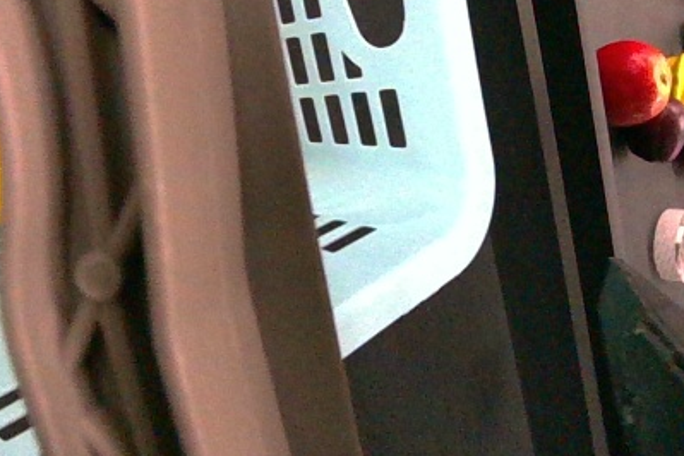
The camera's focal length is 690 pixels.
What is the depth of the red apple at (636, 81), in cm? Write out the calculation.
Actual size ≈ 9.5 cm
Opposite edges: (629, 39), (643, 122)
Size in the image = √((643 - 629)² + (122 - 39)²) = 84 px
Depth = focal length · actual size / size in the image = 690 · 9.5 / 84 = 78.0 cm
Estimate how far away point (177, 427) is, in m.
0.071
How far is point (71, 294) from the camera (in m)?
0.074
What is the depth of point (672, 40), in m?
1.017
